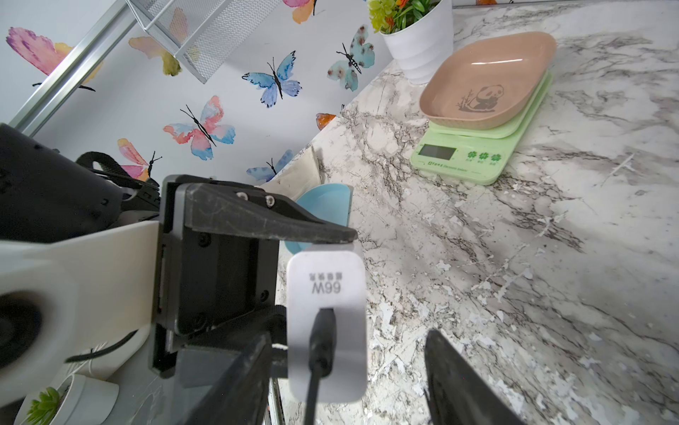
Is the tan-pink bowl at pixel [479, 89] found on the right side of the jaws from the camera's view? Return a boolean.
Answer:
True
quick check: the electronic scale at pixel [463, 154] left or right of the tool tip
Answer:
Right.
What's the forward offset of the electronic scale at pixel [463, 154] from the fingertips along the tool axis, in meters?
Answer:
0.265 m.
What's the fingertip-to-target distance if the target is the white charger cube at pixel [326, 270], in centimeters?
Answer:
3.4 cm.
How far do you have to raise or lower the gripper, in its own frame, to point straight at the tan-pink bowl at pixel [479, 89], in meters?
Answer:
Up 0.081 m.
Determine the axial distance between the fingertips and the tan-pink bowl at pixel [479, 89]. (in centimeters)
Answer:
32.5 cm.
